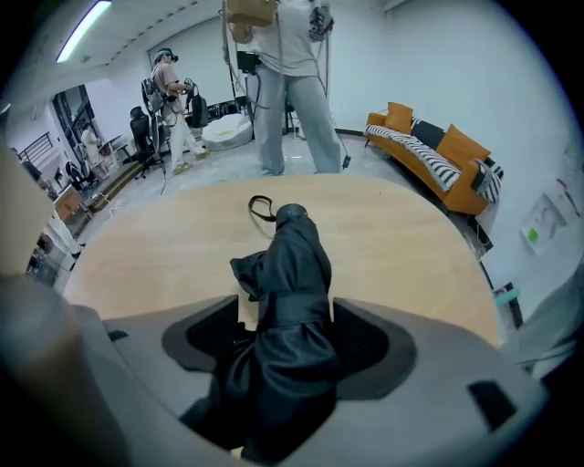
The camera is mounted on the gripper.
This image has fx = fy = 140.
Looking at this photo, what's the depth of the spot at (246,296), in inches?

5.2 in

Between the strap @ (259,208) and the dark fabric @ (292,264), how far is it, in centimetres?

15.0 cm

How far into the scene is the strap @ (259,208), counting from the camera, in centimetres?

21.7 cm

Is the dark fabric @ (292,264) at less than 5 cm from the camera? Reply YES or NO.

NO

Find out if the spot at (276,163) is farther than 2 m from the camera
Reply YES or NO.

NO

